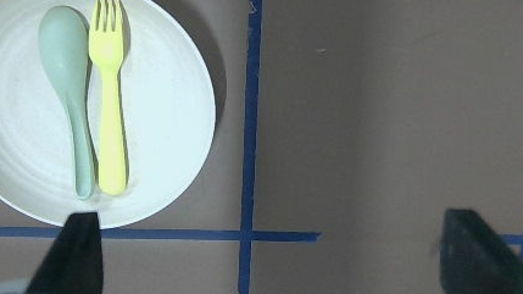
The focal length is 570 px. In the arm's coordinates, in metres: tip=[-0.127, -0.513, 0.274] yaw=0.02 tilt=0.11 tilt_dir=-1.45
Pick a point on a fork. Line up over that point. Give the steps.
Fork: pixel (106, 26)
Going straight down, the gripper lands at: (248, 22)
Gap right in the picture ≈ -0.103 m
Gap up in the picture ≈ 0.003 m
Picture right, in the arm's axes = (cos(yaw), sin(yaw)) = (cos(0.02), sin(0.02)) = (1.000, 0.020)
Picture up, in the arm's axes = (-sin(yaw), cos(yaw)) = (-0.020, 1.000)
Move = gap right × picture right + gap up × picture up = -0.103 × (1.000, 0.020) + 0.003 × (-0.020, 1.000) = (-0.103, 0.001) m
Target = tip + move = (-0.127, -0.513) + (-0.103, 0.001) = (-0.230, -0.512) m
Distance to move = √((-0.103)² + 0.001²) = 0.103 m
Lined up before moving (within 0.02 m)? 0.103 ≥ 0.02, so no
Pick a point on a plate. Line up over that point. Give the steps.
Plate: pixel (9, 129)
Going straight down, the gripper lands at: (248, 22)
Gap right in the picture ≈ -0.191 m
Gap up in the picture ≈ -0.081 m
Picture right, in the arm's axes = (cos(yaw), sin(yaw)) = (cos(0.02), sin(0.02)) = (1.000, 0.020)
Picture up, in the arm's axes = (-sin(yaw), cos(yaw)) = (-0.020, 1.000)
Move = gap right × picture right + gap up × picture up = -0.191 × (1.000, 0.020) + (-0.081) × (-0.020, 1.000) = (-0.189, -0.085) m
Target = tip + move = (-0.127, -0.513) + (-0.189, -0.085) = (-0.316, -0.598) m
Distance to move = √((-0.189)² + (-0.085)²) = 0.207 m
Lined up before moving (within 0.02 m)? 0.207 ≥ 0.02, so no
